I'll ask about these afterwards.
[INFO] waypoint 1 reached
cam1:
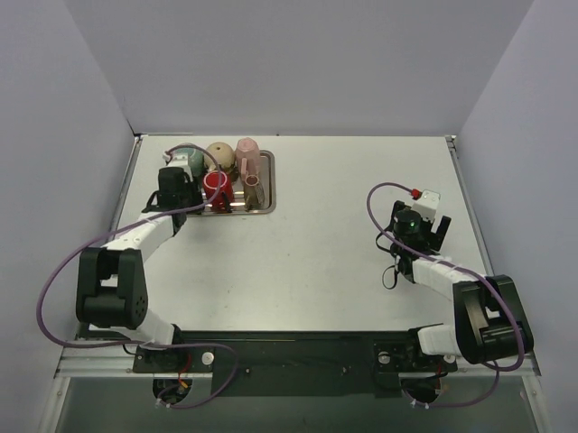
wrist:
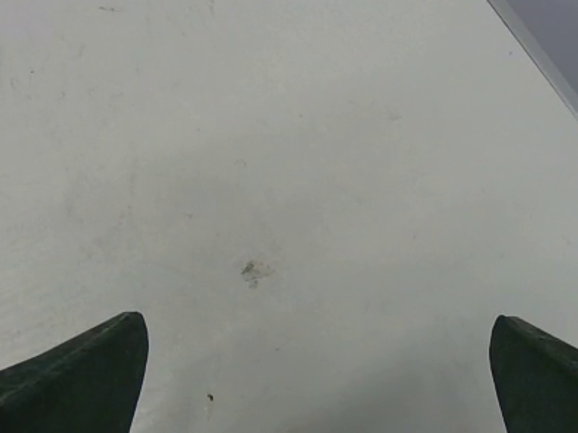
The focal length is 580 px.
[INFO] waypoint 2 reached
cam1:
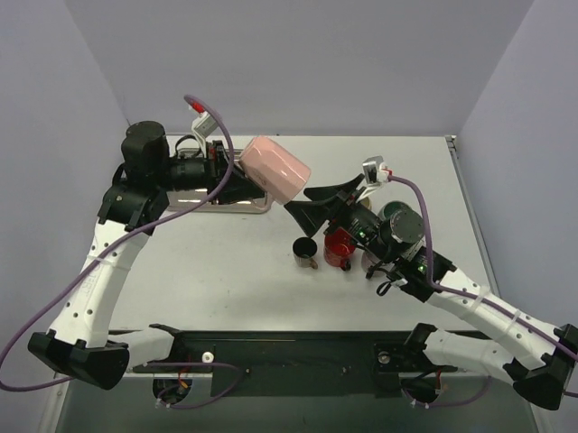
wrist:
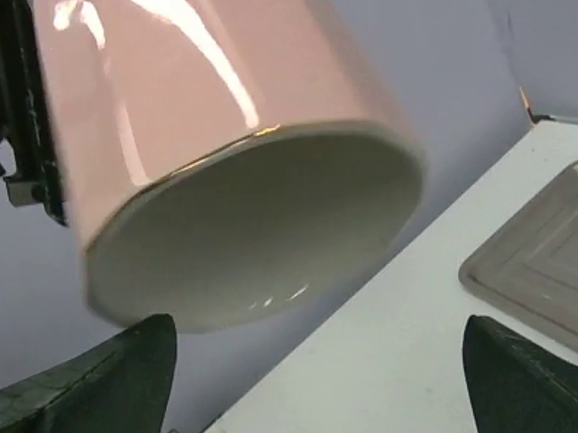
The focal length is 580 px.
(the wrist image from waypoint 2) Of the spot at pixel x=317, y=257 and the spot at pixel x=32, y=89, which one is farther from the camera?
The spot at pixel x=32, y=89
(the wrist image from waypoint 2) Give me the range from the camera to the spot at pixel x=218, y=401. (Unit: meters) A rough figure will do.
Approximately 0.82 m
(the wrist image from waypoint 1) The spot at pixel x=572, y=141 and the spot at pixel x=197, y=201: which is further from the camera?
The spot at pixel x=572, y=141
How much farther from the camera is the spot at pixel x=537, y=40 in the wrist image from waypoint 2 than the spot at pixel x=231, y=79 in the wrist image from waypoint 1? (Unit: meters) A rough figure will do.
0.54 m
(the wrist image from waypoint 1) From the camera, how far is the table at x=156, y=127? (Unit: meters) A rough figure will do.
Approximately 0.25 m
